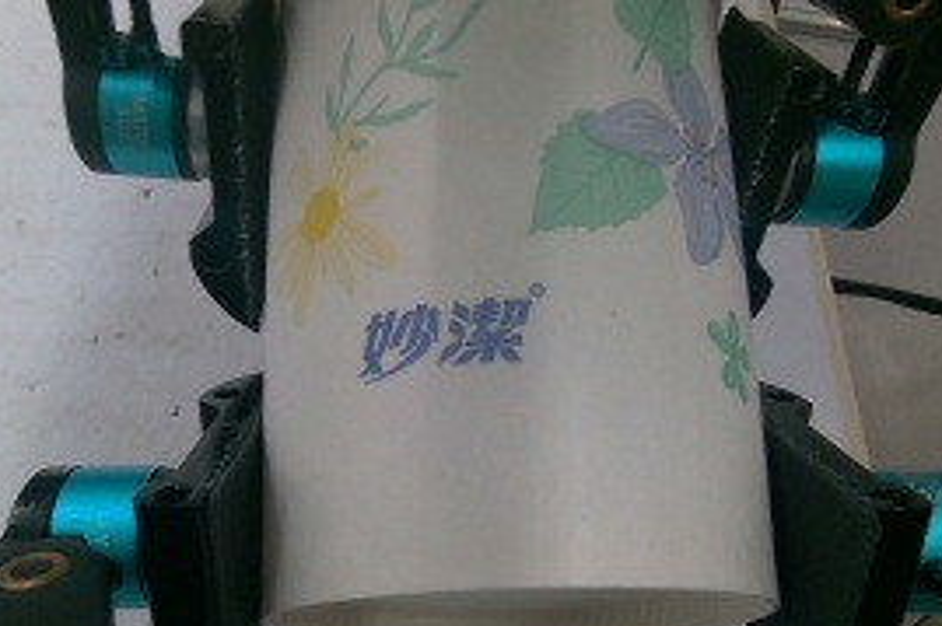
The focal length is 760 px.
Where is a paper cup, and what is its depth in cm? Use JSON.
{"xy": [516, 480], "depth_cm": 5.6}
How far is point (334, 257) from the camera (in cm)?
6.4
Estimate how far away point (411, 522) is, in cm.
5.7
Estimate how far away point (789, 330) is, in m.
0.221
